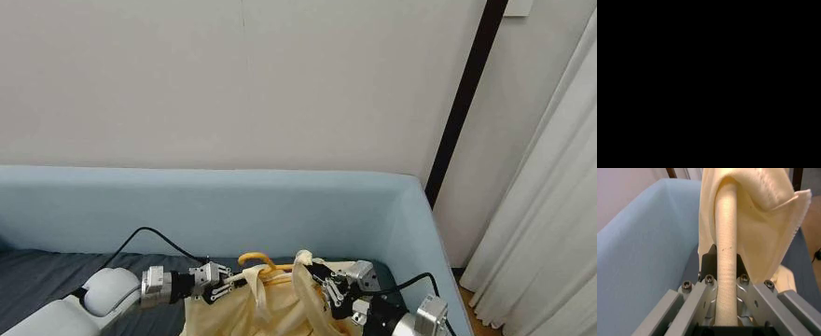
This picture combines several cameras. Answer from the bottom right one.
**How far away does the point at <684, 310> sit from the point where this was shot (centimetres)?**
6.7 cm.

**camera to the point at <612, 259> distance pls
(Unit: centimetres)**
39.6 cm.

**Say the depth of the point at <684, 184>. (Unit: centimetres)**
66.3 cm.

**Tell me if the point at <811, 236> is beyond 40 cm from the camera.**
Yes.

